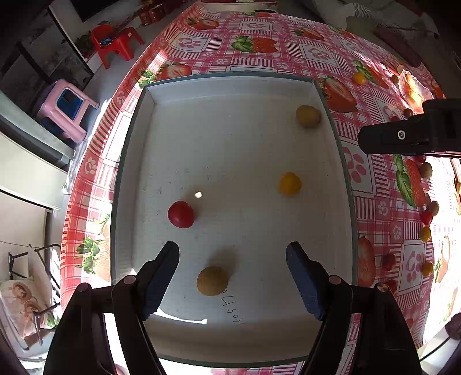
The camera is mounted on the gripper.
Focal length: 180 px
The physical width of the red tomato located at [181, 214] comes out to 2.3cm.
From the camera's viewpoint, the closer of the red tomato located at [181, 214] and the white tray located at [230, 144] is the red tomato.
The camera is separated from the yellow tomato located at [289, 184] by 14.9cm.
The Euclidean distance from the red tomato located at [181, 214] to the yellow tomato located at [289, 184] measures 9.7cm.
